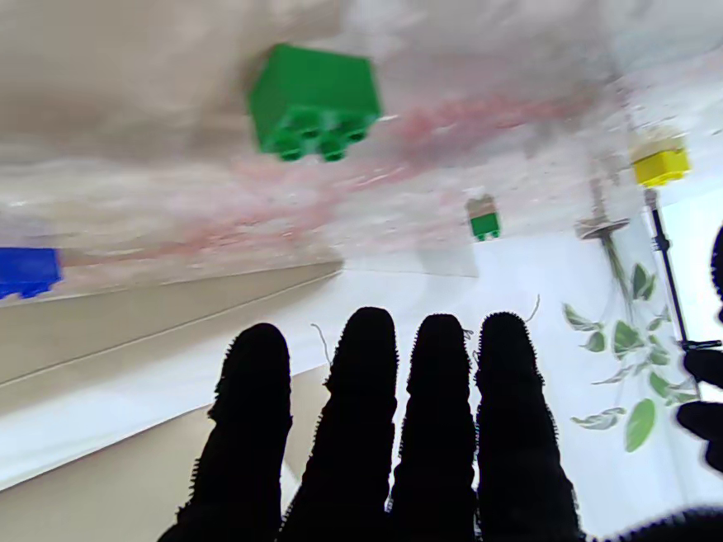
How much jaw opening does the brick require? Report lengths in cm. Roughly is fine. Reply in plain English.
The real-world width of the brick is close to 4 cm.

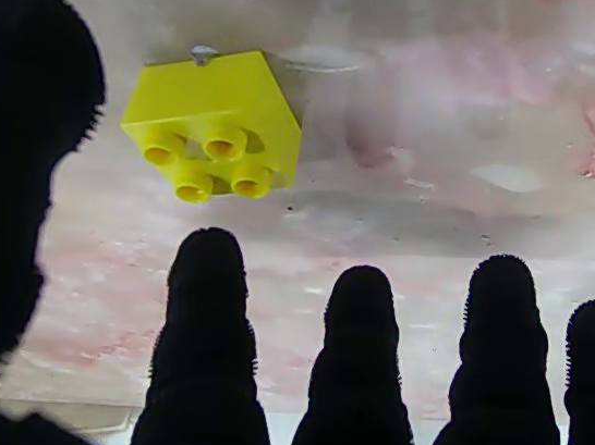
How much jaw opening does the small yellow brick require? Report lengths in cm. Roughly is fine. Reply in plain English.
The real-world width of the small yellow brick is close to 5 cm.

